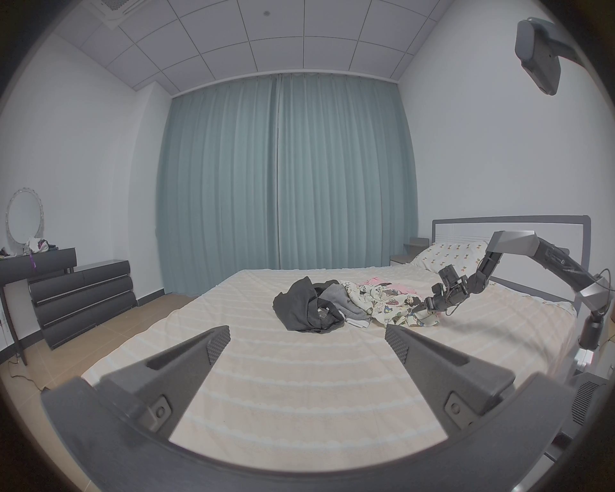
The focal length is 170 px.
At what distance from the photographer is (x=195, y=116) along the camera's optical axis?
5.252 ft

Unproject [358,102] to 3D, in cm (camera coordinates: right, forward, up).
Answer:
(65.0, 163.1, 179.9)

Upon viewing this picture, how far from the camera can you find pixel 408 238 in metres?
1.859

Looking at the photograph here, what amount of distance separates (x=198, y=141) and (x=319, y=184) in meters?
1.621

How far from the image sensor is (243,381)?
1.022 feet

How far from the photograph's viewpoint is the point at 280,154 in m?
1.684

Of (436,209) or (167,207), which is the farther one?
(167,207)

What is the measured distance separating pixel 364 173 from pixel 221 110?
6.444 feet

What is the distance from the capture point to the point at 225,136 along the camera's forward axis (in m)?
1.644

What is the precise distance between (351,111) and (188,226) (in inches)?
95.10

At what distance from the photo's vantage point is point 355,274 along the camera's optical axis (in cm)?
129.0

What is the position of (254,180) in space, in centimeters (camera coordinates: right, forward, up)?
(-57.0, 170.5, 70.8)

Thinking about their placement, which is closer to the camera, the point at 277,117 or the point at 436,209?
the point at 436,209

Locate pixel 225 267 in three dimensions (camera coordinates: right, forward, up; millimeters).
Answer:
(-944, 1799, -253)

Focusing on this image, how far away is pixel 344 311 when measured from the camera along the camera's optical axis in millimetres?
602

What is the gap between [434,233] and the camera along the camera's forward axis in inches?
57.98

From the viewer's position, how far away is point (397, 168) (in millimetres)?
1732

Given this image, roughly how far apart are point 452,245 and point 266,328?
1558 millimetres

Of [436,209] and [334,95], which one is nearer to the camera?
[436,209]

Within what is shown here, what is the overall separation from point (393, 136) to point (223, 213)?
88.47 inches

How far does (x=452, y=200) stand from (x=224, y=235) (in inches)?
93.76
